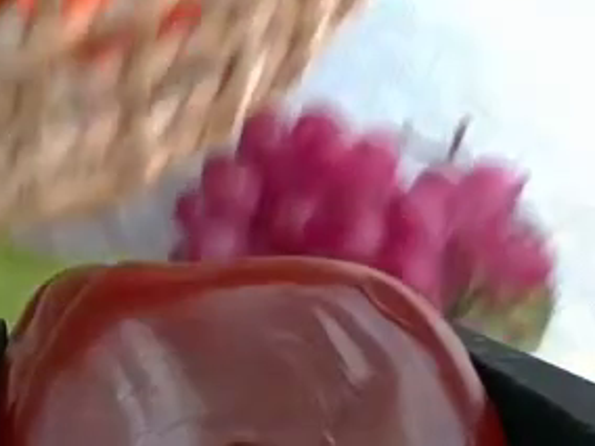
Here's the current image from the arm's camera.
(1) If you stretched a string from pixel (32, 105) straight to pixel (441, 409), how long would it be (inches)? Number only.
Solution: 3.8
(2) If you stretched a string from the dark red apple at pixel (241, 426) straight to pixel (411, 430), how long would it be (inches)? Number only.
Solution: 0.7
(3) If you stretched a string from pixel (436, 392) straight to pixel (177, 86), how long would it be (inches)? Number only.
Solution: 3.9
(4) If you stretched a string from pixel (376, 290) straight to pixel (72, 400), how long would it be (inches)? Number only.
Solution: 1.5
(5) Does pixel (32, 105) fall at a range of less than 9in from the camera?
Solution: Yep.
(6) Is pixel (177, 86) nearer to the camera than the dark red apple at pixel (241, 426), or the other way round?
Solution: dark red apple at pixel (241, 426)
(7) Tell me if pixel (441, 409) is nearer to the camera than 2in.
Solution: Nope.
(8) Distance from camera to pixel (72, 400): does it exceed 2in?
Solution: Yep.
